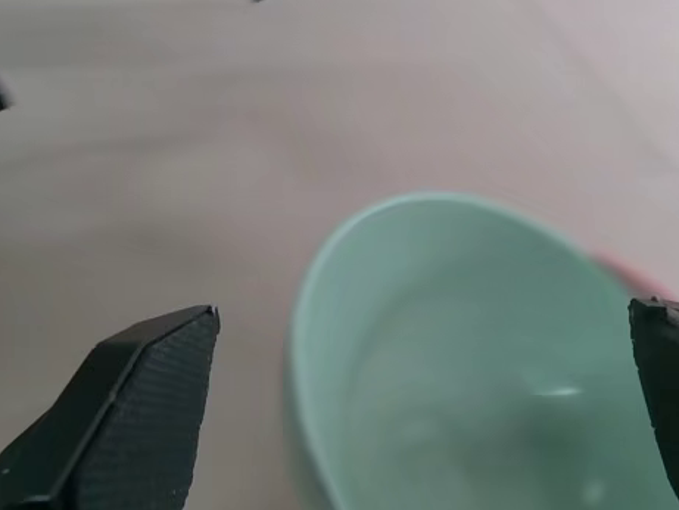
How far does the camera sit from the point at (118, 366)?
7.3cm.
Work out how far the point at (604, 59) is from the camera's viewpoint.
Approximately 39.2cm.
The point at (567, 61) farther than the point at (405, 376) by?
19.9cm.
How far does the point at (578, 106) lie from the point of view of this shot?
The camera is 35.3cm from the point at (578, 106).
